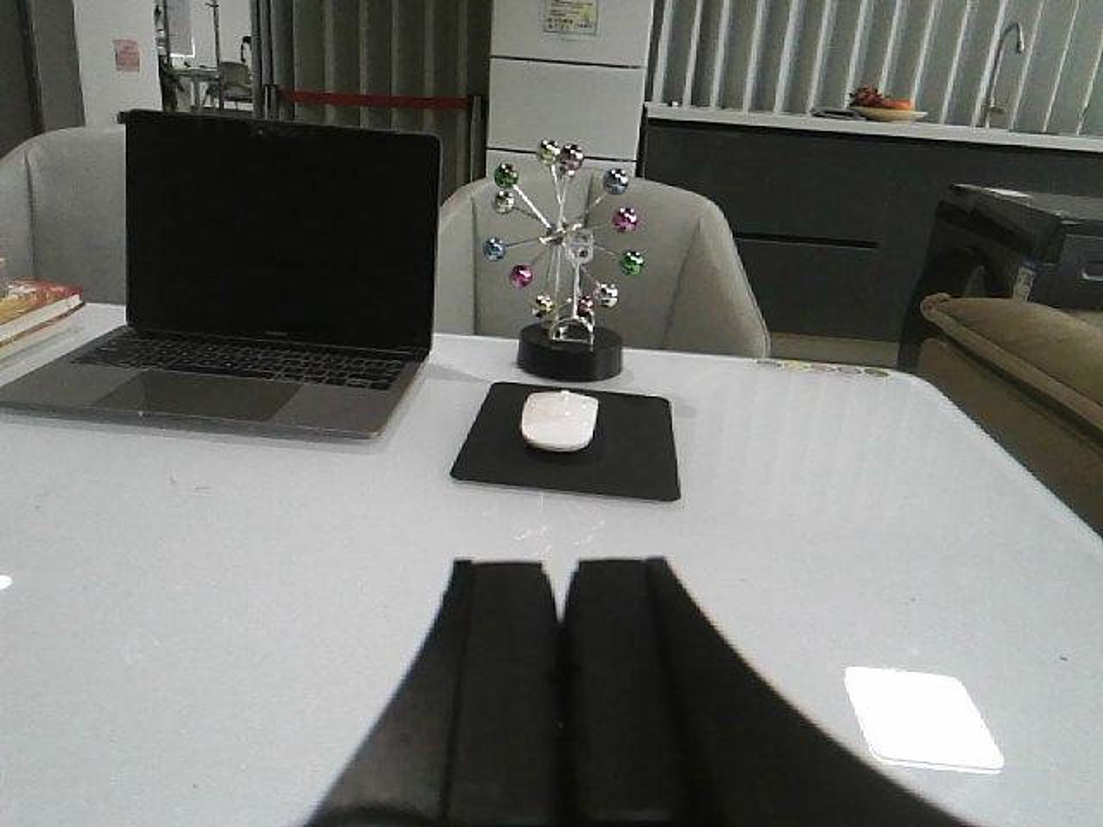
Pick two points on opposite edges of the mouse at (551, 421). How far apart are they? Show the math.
Physical span ≈ 5.6 cm
Edge pixels: (521, 421), (595, 421)
Span in the image = 595 - 521 = 74 px
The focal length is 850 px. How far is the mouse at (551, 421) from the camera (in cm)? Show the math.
Depth = focal length * physical span / span in the image = 850 * 5.6 / 74 = 64.3 cm
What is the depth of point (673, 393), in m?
0.776
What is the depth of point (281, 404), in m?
0.673
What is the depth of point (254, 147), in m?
0.792
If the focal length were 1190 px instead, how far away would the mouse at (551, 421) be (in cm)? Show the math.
Depth = focal length * physical span / span in the image = 1190 * 5.6 / 74 = 90.1 cm
